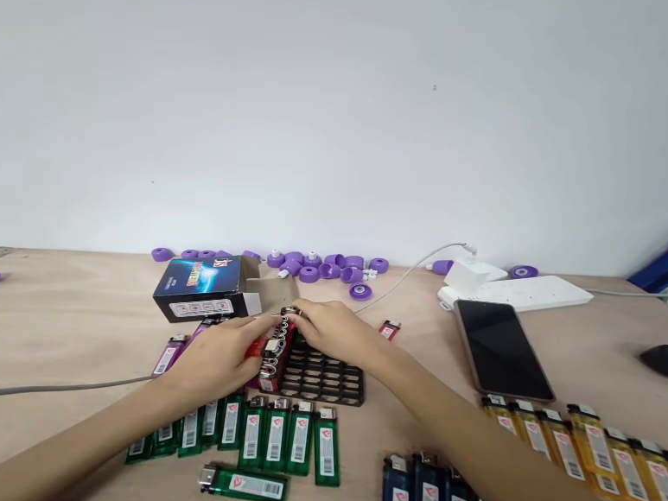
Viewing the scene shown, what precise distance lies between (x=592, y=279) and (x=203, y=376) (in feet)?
2.476

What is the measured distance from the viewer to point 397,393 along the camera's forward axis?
24.0cm

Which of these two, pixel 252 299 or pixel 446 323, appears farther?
pixel 446 323

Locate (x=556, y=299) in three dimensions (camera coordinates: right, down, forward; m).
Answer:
(0.357, 0.110, 0.494)

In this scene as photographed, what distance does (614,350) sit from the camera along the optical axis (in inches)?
16.62

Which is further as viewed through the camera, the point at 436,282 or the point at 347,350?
the point at 436,282

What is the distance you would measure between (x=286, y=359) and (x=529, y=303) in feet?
1.329

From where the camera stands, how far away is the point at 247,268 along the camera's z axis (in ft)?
1.570

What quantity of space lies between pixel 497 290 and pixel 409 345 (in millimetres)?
216

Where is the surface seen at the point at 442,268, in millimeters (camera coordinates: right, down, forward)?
(205, 50, 559)

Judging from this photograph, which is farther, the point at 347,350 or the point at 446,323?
the point at 446,323

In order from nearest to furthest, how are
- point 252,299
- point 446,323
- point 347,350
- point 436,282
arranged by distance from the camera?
point 347,350 → point 252,299 → point 446,323 → point 436,282

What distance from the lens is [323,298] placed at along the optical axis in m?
0.463

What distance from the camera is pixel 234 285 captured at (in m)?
0.364

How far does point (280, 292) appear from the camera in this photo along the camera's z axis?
1.536 ft

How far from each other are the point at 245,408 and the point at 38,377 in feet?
0.921

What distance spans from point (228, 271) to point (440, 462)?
37.5 centimetres

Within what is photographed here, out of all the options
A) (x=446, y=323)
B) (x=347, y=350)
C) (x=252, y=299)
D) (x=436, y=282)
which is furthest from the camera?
(x=436, y=282)

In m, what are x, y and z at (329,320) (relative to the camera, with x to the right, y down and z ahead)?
(-0.006, 0.104, 0.291)

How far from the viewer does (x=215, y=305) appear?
366 mm

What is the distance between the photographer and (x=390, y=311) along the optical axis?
45.1 cm

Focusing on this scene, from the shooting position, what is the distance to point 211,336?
0.233 meters

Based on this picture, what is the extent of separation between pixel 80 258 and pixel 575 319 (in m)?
0.959
